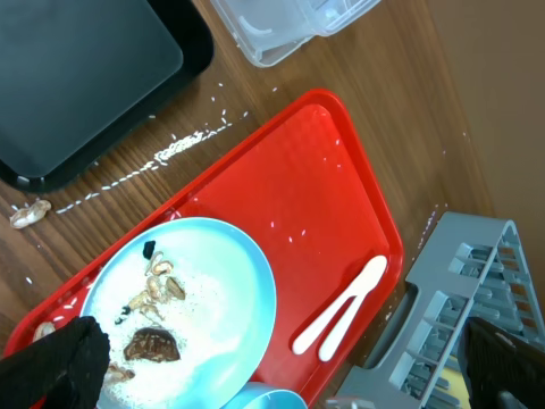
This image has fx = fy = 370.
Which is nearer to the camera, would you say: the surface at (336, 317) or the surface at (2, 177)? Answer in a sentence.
It looks like the surface at (2, 177) is nearer.
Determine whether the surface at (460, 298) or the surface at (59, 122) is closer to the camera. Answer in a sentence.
The surface at (59, 122) sits closer.
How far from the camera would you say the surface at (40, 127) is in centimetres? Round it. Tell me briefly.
About 27 cm.
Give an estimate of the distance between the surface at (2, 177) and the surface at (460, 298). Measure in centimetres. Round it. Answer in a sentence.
My estimate is 52 cm.
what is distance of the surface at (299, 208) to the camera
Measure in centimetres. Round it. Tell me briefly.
Around 42 cm.
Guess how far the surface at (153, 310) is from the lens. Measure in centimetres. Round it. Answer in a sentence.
That's 31 cm.
